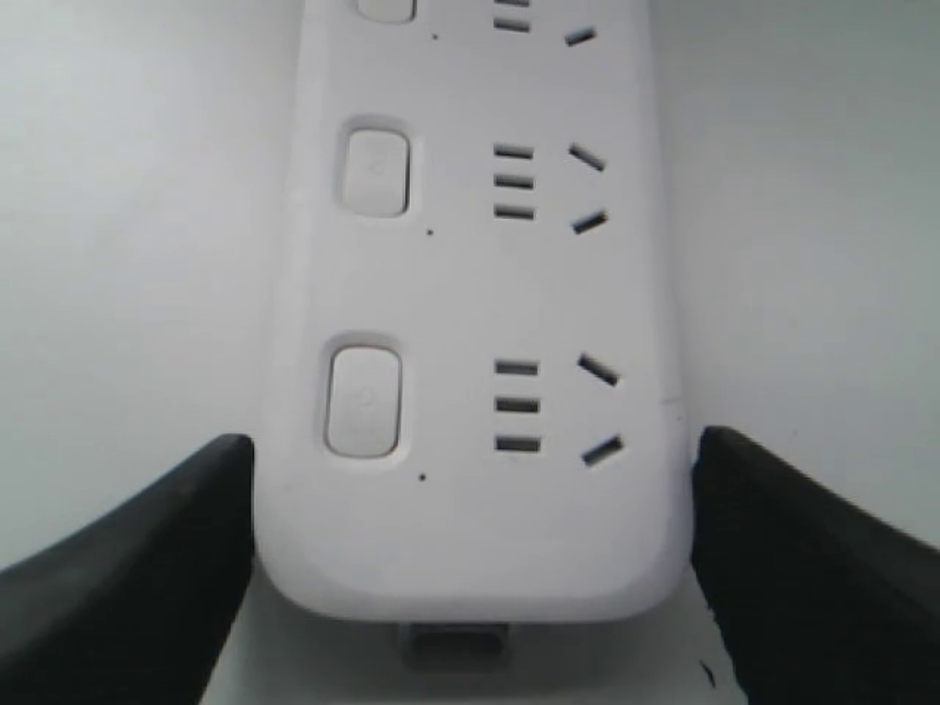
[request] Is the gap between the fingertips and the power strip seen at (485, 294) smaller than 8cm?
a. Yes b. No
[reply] a
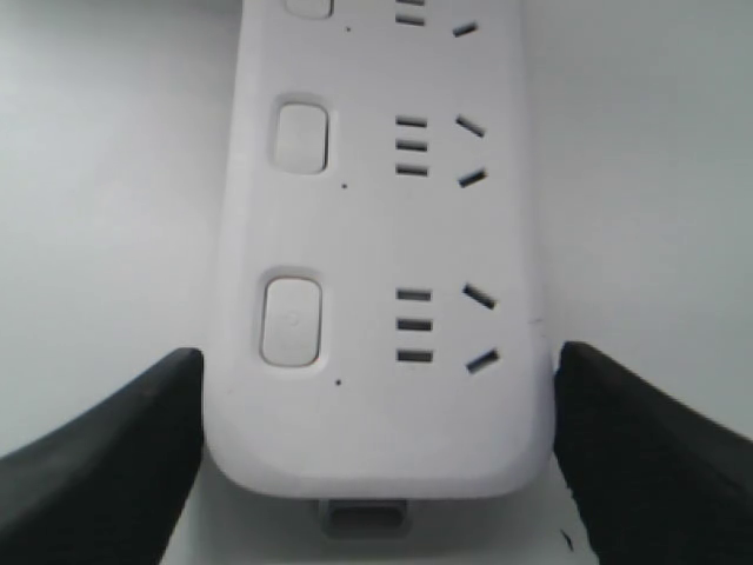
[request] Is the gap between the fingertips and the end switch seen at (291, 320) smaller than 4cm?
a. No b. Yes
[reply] b
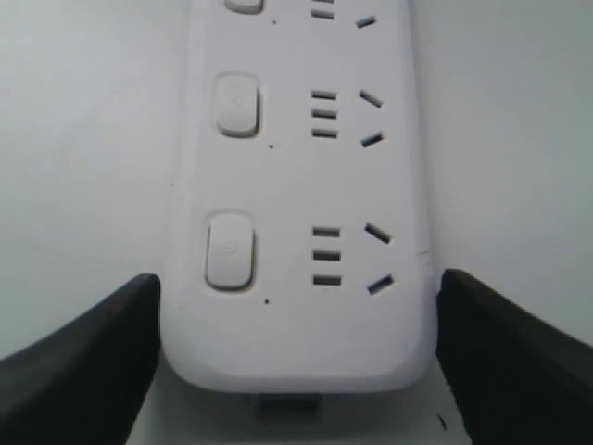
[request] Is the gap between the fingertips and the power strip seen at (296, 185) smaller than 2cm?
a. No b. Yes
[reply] a
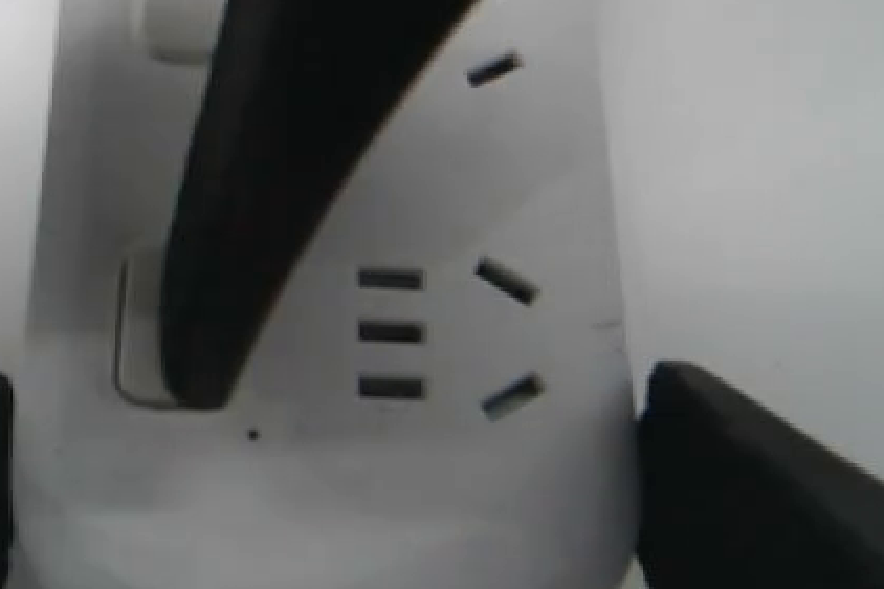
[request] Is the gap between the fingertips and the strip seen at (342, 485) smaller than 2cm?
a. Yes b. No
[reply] a
